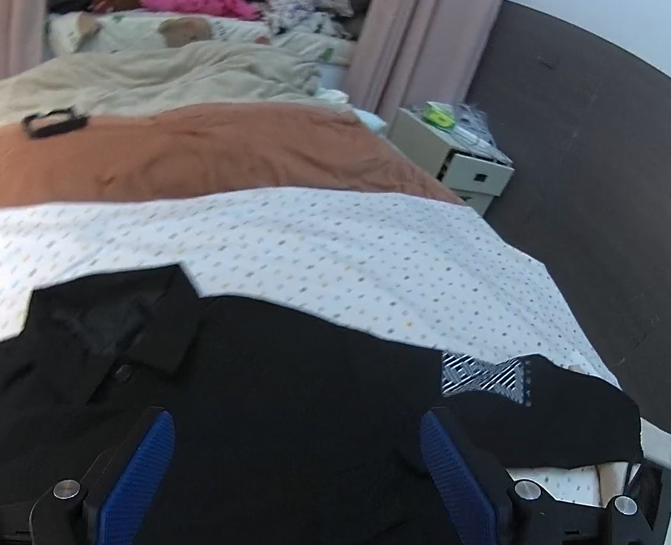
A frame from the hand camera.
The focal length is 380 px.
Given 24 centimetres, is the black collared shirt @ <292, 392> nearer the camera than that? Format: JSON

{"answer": false}

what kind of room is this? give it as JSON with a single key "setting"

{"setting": "bedroom"}

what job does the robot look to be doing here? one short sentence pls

It looks like it's handling or folding a garment that's been laid out flat.

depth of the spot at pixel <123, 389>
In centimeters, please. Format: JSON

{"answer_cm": 30.0}

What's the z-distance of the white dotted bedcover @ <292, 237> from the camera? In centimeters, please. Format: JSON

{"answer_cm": 56.9}

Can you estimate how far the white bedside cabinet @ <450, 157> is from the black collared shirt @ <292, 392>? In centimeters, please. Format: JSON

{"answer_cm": 127.5}

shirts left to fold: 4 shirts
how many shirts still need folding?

4 shirts

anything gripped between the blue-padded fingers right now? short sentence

No, the fingers are open and don't seem to be gripping anything.

